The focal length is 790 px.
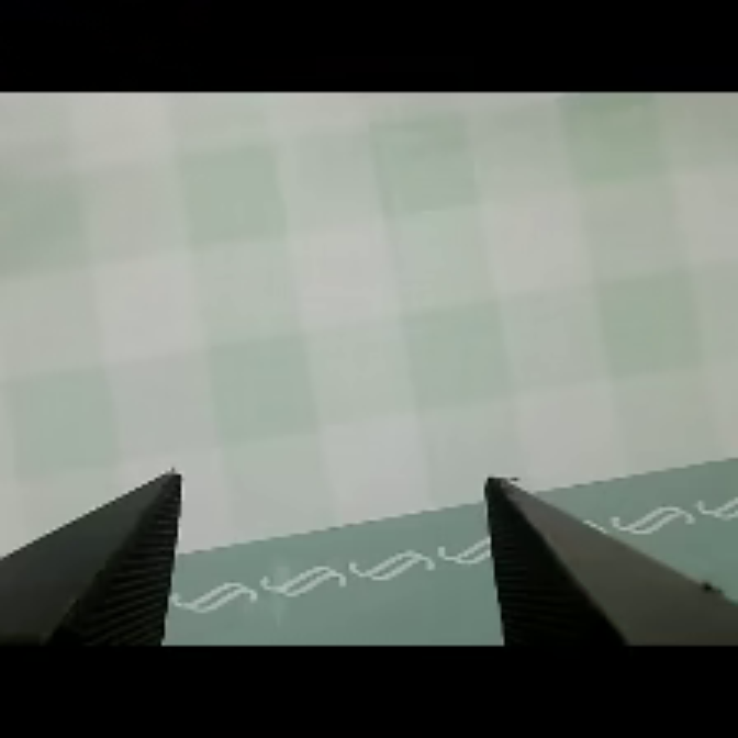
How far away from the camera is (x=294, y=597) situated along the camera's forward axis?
301mm

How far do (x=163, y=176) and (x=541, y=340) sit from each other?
6.36 inches

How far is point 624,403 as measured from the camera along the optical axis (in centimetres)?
30.9

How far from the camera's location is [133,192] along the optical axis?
12.15 inches

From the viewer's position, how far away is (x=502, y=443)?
1.007ft

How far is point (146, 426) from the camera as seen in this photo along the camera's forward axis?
30.3cm

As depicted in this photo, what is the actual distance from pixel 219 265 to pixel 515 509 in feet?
0.724

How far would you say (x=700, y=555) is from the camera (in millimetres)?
307

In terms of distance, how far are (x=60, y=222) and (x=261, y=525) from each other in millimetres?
141

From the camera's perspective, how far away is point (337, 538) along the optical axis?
0.303 meters

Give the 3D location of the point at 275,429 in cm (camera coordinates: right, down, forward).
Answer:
(-2.6, 1.9, 30.5)

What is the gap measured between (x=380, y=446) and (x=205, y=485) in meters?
0.069

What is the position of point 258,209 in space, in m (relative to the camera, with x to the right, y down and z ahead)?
(-0.033, -0.068, 0.310)

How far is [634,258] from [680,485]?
9.1cm

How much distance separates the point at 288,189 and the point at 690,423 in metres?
0.182

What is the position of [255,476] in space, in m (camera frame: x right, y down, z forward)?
(-0.034, 0.036, 0.303)

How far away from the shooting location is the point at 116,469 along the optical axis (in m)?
0.302

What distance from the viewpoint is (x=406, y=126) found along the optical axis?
314mm
